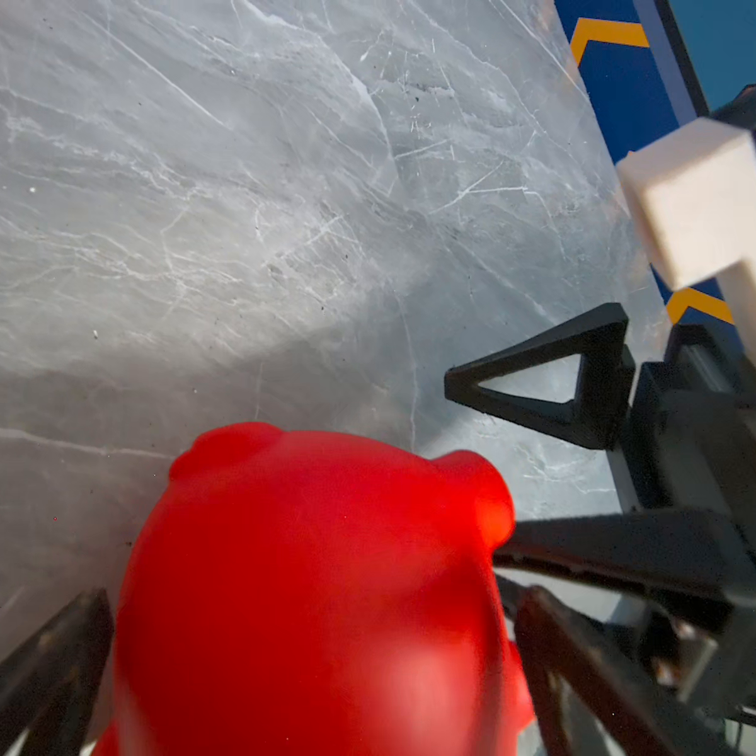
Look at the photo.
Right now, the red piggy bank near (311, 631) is 1.5 centimetres from the gripper tips.
